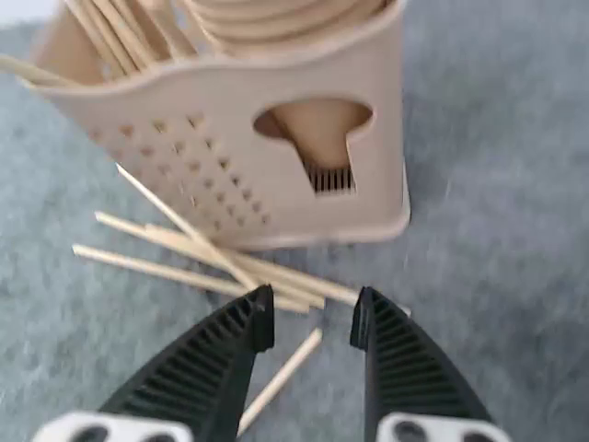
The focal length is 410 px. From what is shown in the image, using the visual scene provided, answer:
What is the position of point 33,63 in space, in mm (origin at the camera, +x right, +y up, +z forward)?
(-111, 65, 170)

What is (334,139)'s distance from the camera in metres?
0.195

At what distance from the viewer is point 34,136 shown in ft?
1.316

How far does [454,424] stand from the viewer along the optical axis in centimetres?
7.6

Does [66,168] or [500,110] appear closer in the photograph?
[500,110]

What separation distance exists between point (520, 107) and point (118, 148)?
261 mm

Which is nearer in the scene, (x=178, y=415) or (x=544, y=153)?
(x=178, y=415)

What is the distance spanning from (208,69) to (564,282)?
0.212 meters

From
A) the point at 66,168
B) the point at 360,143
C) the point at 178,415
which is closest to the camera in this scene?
the point at 178,415

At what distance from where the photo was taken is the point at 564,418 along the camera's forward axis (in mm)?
199

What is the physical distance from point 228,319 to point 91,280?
0.235 meters

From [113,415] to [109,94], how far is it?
0.409 feet

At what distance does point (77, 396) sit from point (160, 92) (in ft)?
0.687

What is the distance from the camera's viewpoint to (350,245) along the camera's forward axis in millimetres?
265

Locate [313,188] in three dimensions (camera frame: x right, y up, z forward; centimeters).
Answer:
(0.5, 1.8, 22.5)

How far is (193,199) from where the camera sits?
233 millimetres

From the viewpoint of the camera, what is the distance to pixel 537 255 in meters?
0.237

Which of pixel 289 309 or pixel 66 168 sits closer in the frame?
pixel 289 309

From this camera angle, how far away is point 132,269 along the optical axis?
29.8 cm

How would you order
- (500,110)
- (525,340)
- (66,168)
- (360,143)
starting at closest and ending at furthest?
(360,143), (525,340), (500,110), (66,168)

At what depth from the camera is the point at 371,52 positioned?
13.7 cm

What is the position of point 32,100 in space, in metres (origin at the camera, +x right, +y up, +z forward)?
(-0.280, 0.125, 0.430)

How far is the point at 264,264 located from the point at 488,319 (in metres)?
0.135
